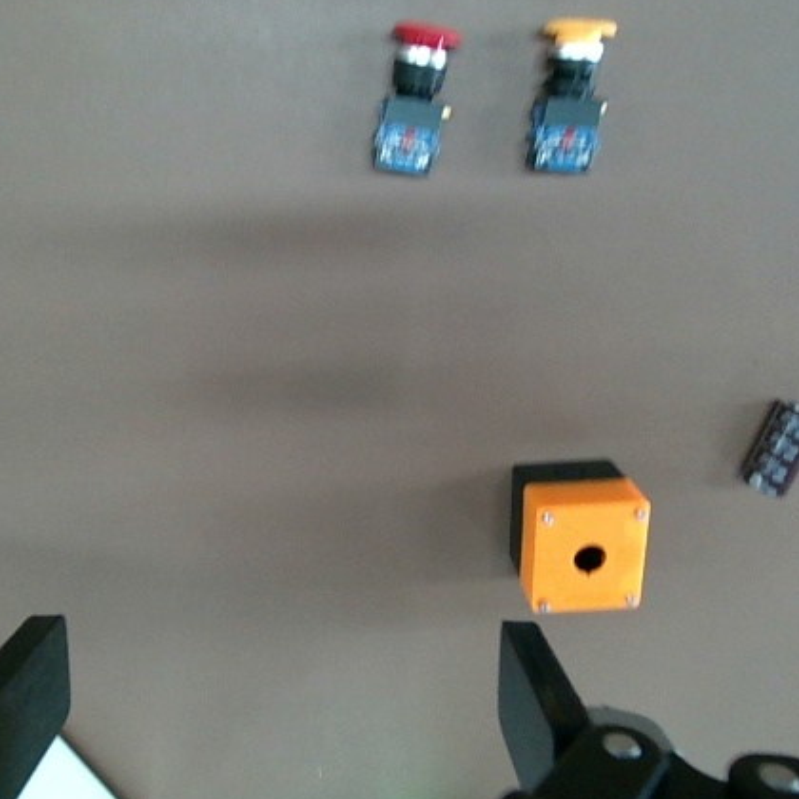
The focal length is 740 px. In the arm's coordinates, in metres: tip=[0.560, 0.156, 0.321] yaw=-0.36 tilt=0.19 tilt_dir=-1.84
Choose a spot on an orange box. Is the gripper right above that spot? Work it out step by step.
Orange box: at (583, 516)
Going straight down, the gripper lands at: (308, 313)
Gap right in the image ≈ 0.171 m
Gap up in the image ≈ -0.119 m
Image right, in the arm's axes = (cos(yaw), sin(yaw)) = (cos(-0.36), sin(-0.36)) = (0.936, -0.352)
Image up, in the arm's axes = (-sin(yaw), cos(yaw)) = (0.352, 0.936)
Move = gap right * image right + gap up * image up = 0.171 * (0.936, -0.352) + (-0.119) * (0.352, 0.936) = (0.118, -0.172) m
New position = tip + move = (0.560, 0.156) + (0.118, -0.172) = (0.678, -0.016) m
Distance to move = sqrt(0.118^2 + (-0.172)^2) = 0.209 m
Lined up (within 0.02 m)? 0.209 >= 0.02, so no
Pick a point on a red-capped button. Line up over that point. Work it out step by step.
Red-capped button: at (408, 31)
Going straight down, the gripper lands at: (308, 313)
Gap right in the image ≈ 0.058 m
Gap up in the image ≈ 0.164 m
Image right, in the arm's axes = (cos(yaw), sin(yaw)) = (cos(-0.36), sin(-0.36)) = (0.936, -0.352)
Image up, in the arm's axes = (-sin(yaw), cos(yaw)) = (0.352, 0.936)
Move = gap right * image right + gap up * image up = 0.058 * (0.936, -0.352) + 0.164 * (0.352, 0.936) = (0.112, 0.133) m
New position = tip + move = (0.560, 0.156) + (0.112, 0.133) = (0.672, 0.289) m
Distance to move = sqrt(0.112^2 + 0.133^2) = 0.174 m
Lined up before the move (within 0.02 m)? 0.174 >= 0.02, so no
